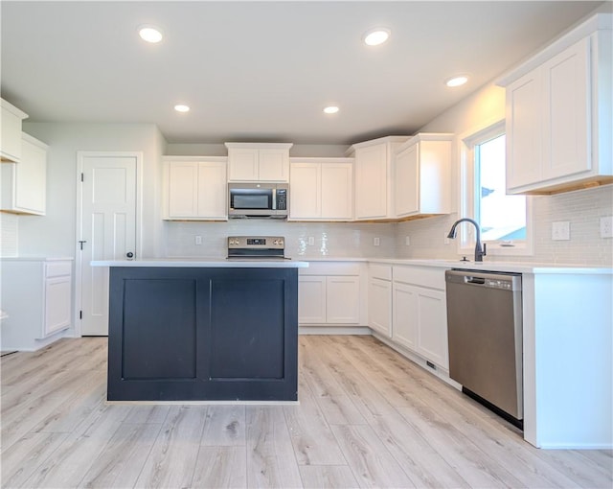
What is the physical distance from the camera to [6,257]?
363 cm

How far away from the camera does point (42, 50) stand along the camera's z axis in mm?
2564

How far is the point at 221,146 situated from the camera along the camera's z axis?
4.91 m

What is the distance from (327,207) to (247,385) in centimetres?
278

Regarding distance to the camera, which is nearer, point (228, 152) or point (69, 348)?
point (69, 348)

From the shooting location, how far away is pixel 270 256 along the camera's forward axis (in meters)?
4.81

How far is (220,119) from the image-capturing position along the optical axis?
3.93m

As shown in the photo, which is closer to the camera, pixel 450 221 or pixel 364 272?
pixel 450 221

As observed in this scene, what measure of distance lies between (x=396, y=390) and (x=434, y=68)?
2429mm

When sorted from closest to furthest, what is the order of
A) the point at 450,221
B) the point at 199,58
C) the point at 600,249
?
the point at 600,249 < the point at 199,58 < the point at 450,221

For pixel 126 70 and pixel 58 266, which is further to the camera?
pixel 58 266

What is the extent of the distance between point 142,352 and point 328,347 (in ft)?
6.44

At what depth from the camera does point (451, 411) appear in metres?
2.17

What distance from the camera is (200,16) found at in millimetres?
2182

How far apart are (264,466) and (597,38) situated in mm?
2544

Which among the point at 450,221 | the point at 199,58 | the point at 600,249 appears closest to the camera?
the point at 600,249

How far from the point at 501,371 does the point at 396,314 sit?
1491mm

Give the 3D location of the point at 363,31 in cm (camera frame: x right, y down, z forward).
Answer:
(37, -137, 232)

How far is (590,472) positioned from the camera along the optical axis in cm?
156

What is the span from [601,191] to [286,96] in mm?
2495

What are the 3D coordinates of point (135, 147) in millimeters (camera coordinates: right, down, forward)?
(-1933, -1099, 4086)

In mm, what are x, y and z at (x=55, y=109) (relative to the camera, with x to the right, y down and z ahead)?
(-2545, -1362, 3658)

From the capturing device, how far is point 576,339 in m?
1.78
